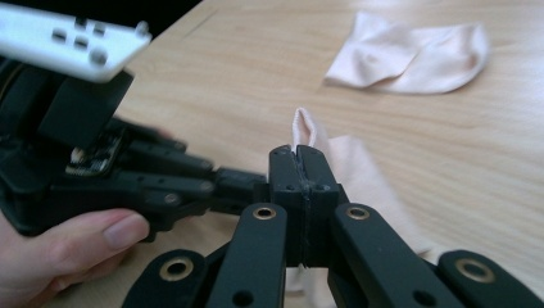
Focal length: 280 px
**Is the spot at pixel <368, 204> nearer the camera than the spot at pixel <58, 265> is?**
No.

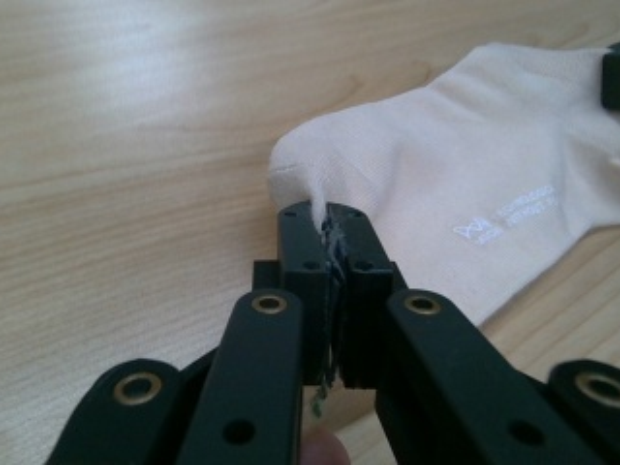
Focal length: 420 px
**Is the spot at pixel <221, 171> nearer the camera than the spot at pixel <508, 111> is?**
Yes.

